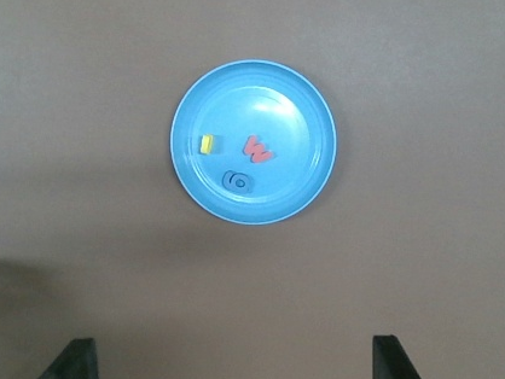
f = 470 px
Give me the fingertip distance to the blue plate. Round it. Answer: 43 centimeters in a straight line.
